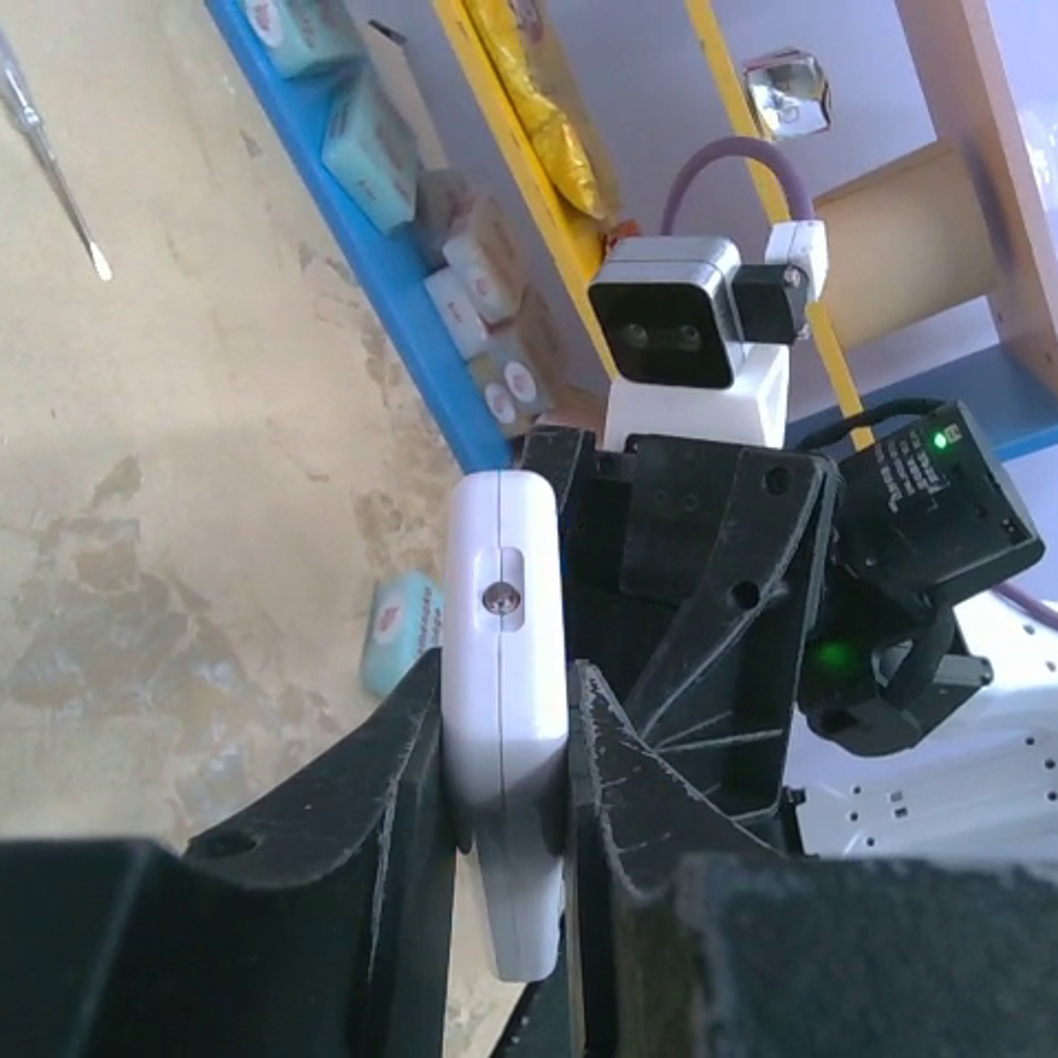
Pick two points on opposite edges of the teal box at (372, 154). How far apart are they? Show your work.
Actual size ~ 9.1 cm
Endpoints: (337, 102), (414, 215)
Size in pixels = sqrt((414 - 337)**2 + (215 - 102)**2) = 137 px
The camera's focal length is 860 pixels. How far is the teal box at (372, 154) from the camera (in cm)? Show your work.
Distance from the camera = focal length * actual size / size in pixels = 860 * 9.1 / 137 = 57.1 cm
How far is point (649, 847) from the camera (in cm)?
7.4
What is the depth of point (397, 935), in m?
0.087
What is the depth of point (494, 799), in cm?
11.3
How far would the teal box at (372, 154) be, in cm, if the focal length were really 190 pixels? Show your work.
Distance from the camera = focal length * actual size / size in pixels = 190 * 9.1 / 137 = 12.6 cm
